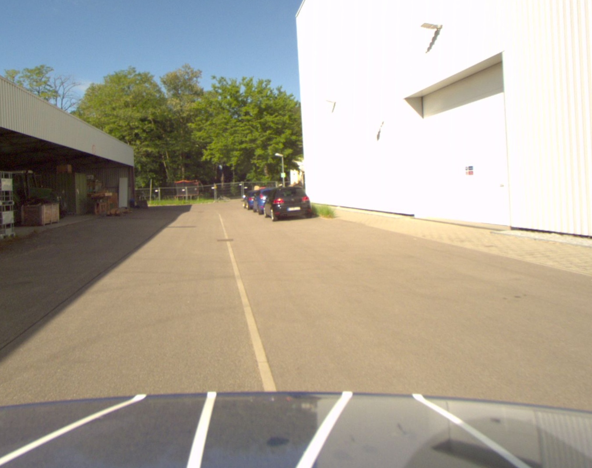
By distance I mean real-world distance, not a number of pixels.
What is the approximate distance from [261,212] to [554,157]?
48.4 feet

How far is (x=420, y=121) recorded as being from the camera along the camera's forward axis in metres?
15.5

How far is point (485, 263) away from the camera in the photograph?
8.06 meters

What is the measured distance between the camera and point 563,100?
9.14 meters

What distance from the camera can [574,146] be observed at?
9.05m

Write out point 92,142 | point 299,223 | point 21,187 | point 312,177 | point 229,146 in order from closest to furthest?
point 299,223
point 21,187
point 92,142
point 312,177
point 229,146

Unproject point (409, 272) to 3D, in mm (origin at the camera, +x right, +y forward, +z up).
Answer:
(1835, 7684, -628)

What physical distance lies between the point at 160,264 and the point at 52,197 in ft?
51.9

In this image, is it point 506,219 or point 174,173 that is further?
point 174,173

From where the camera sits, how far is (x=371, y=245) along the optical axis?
10811 millimetres

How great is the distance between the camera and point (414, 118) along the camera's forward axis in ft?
50.6

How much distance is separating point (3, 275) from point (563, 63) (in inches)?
477

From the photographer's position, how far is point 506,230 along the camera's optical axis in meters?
12.1

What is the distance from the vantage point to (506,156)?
11857mm

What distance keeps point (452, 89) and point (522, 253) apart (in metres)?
6.88

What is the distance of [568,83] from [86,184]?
2620 centimetres

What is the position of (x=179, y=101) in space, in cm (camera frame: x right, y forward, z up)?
(-1591, 5041, 1770)

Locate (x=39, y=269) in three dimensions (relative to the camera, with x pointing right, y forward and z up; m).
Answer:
(-5.62, 7.91, -0.81)

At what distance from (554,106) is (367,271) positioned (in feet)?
17.5

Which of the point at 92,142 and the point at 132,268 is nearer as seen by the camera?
the point at 132,268

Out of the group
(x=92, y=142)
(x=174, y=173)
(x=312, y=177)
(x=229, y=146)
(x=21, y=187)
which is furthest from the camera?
(x=174, y=173)

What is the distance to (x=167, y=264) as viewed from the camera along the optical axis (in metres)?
8.87

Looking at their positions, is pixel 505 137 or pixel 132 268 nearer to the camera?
pixel 132 268
